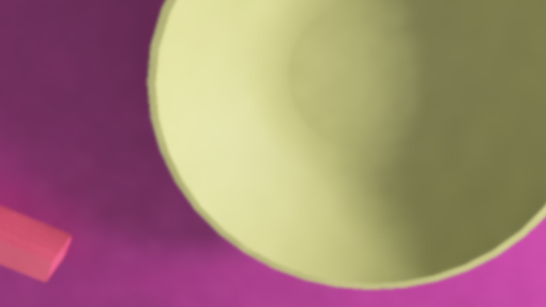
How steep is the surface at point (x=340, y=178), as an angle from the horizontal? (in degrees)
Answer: 32°
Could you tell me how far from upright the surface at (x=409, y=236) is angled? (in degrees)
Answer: 39°
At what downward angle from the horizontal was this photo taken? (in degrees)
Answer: 60°
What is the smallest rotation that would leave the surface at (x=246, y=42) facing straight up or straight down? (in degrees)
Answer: 35°
